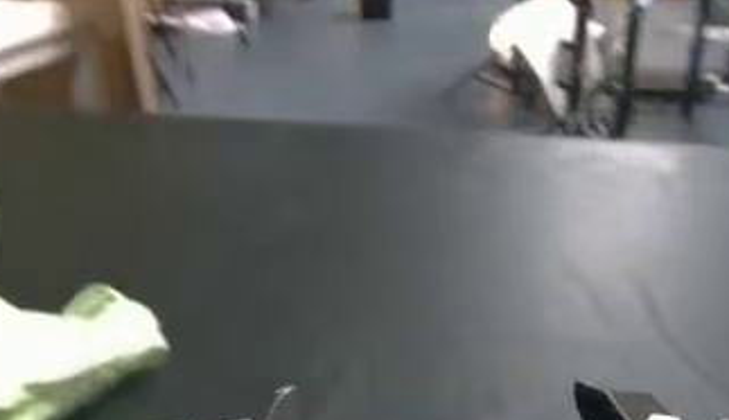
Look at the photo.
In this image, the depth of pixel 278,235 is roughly 44.7 cm.
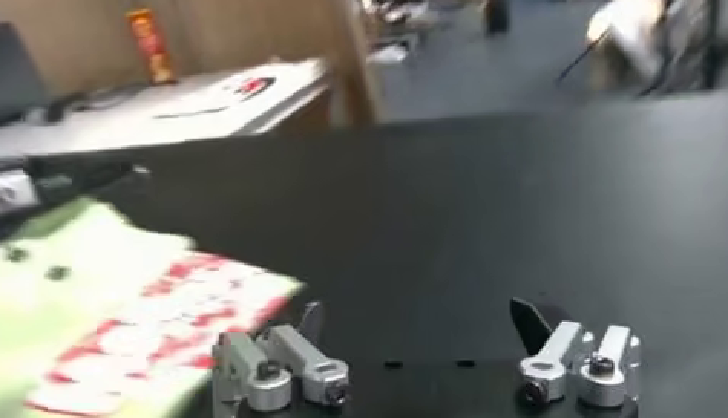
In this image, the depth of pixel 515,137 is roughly 52.8 cm.
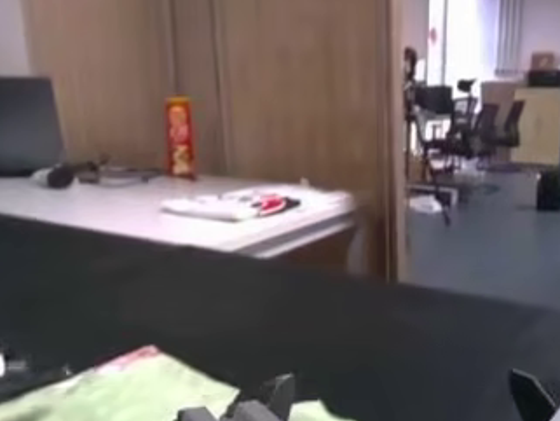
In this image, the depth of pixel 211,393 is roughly 39.7 cm.
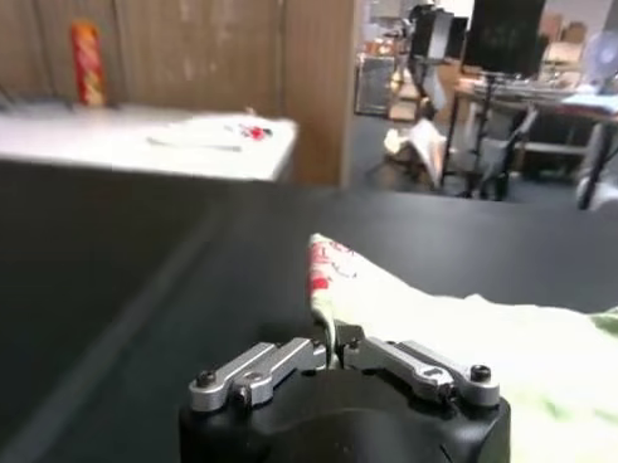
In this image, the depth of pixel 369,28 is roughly 682.8 cm.
